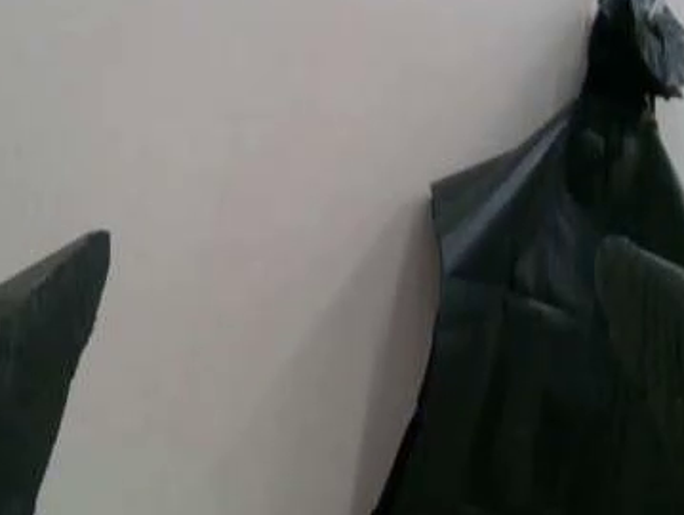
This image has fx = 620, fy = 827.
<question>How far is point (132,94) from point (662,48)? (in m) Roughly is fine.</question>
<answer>0.36</answer>
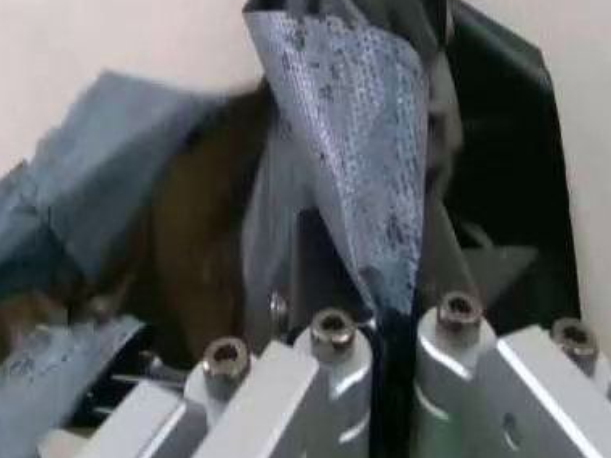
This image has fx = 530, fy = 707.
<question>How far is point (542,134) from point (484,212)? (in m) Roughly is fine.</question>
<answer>0.07</answer>
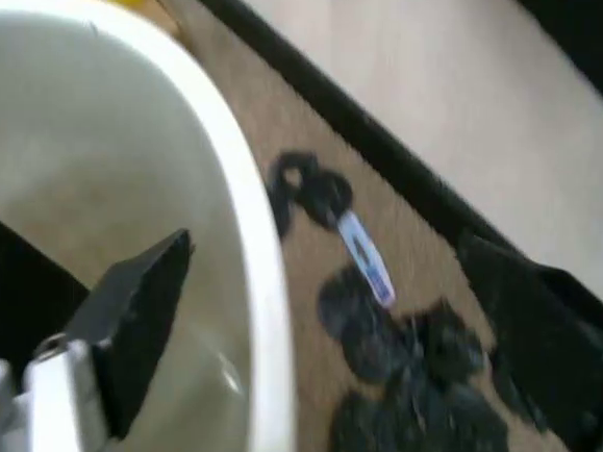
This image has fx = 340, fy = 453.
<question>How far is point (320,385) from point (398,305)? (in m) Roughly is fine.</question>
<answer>0.10</answer>
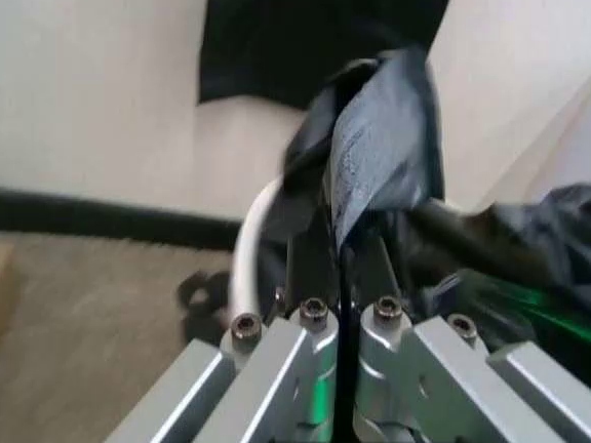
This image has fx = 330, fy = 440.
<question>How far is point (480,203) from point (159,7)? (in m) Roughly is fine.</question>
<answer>0.62</answer>
